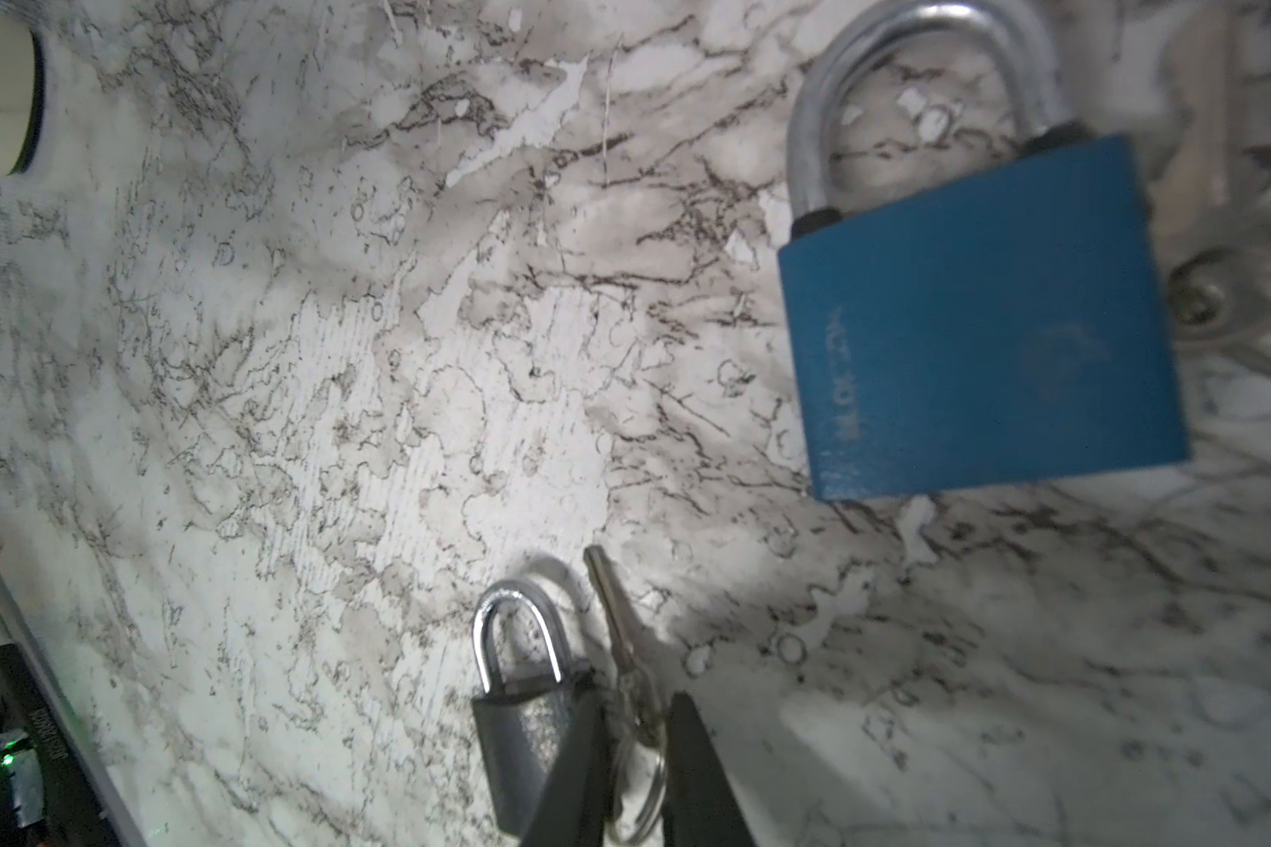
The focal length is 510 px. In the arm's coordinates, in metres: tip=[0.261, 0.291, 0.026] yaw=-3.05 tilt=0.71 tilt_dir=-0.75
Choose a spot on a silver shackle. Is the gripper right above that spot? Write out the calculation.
Silver shackle: pixel (1022, 64)
Spot straight below the gripper: (662, 698)
Error right in the image: about 0.060 m
Error up in the image: about 0.097 m
Image right, in the arm's axes = (cos(yaw), sin(yaw)) = (cos(-3.05), sin(-3.05)) = (-0.996, -0.091)
Image up, in the arm's axes = (-sin(yaw), cos(yaw)) = (0.091, -0.996)
Move = error right * image right + error up * image up = 0.060 * (-0.996, -0.091) + 0.097 * (0.091, -0.996) = (-0.051, -0.102) m
Goal = tip + move = (0.261, 0.291) + (-0.051, -0.102) = (0.210, 0.189) m
Length of the move = sqrt((-0.051)^2 + (-0.102)^2) = 0.114 m
Lined up (within 0.02 m)? 0.114 >= 0.02, so no
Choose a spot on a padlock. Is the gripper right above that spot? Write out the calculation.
Padlock: pixel (981, 332)
Spot straight below the gripper: (662, 698)
Error right in the image: about 0.055 m
Error up in the image: about 0.062 m
Image right, in the arm's axes = (cos(yaw), sin(yaw)) = (cos(-3.05), sin(-3.05)) = (-0.996, -0.091)
Image up, in the arm's axes = (-sin(yaw), cos(yaw)) = (0.091, -0.996)
Move = error right * image right + error up * image up = 0.055 * (-0.996, -0.091) + 0.062 * (0.091, -0.996) = (-0.049, -0.067) m
Goal = tip + move = (0.261, 0.291) + (-0.049, -0.067) = (0.212, 0.224) m
Length of the move = sqrt((-0.049)^2 + (-0.067)^2) = 0.083 m
Lined up (within 0.02 m)? 0.083 >= 0.02, so no
